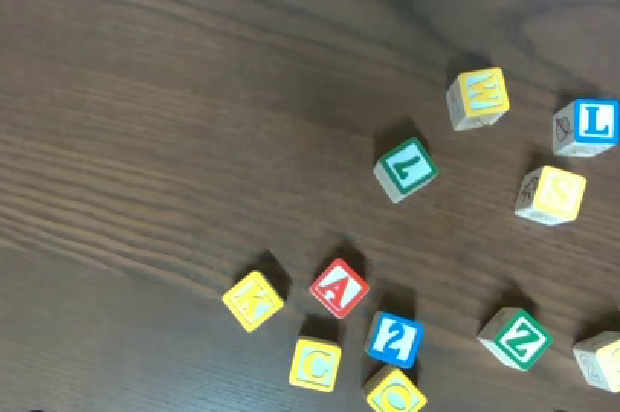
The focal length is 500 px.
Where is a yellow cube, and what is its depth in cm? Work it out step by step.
Pixel: (252, 301)
Edge pixels: (234, 315), (271, 286)
Size in pixels = √((271 − 234)² + (315 − 286)²) = 47 px
Actual size ≈ 3.1 cm
Distance = focal length × actual size / size in pixels = 500 × 3.1 / 47 = 33.0 cm
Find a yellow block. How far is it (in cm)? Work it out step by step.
Pixel: (316, 354)
Edge pixels: (310, 388), (320, 341)
Size in pixels = √((320 − 310)² + (388 − 341)²) = 48 px
Actual size ≈ 3.2 cm
Distance = focal length × actual size / size in pixels = 500 × 3.2 / 48 = 33.3 cm
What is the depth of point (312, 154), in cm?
36.2
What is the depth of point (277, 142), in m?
0.36
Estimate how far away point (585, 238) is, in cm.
35.4
